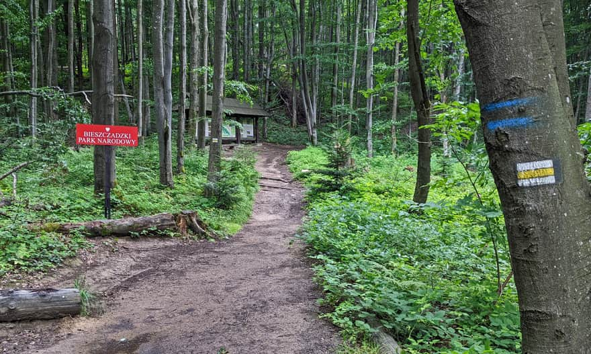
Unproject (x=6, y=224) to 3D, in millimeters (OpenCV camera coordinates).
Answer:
(-4649, 767, 5801)

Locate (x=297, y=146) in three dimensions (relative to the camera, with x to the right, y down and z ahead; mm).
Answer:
(152, -2799, 32688)

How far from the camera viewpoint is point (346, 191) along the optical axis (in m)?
11.7

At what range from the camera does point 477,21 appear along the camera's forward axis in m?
1.70

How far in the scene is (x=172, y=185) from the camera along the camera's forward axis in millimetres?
11258

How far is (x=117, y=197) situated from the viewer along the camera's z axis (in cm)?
878

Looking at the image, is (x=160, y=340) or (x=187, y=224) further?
(x=187, y=224)

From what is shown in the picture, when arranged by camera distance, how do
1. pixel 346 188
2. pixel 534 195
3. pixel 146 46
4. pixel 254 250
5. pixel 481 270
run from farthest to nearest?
pixel 146 46 > pixel 346 188 > pixel 254 250 > pixel 481 270 > pixel 534 195

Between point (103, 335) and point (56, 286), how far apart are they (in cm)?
158

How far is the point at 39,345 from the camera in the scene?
349cm

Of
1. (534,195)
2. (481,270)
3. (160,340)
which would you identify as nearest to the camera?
(534,195)

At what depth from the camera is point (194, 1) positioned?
14586 mm

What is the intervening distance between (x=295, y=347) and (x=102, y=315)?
2.47 metres

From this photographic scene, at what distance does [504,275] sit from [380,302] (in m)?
1.96

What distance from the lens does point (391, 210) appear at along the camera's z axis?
826cm

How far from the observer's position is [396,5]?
8.23 meters

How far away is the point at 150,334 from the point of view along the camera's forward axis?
377 centimetres

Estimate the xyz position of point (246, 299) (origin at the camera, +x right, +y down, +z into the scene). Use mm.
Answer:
(-638, 1589, 4664)

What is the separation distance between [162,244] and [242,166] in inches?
284

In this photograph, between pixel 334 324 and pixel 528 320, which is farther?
pixel 334 324

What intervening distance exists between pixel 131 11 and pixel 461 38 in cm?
3295

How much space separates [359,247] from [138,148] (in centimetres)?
1474
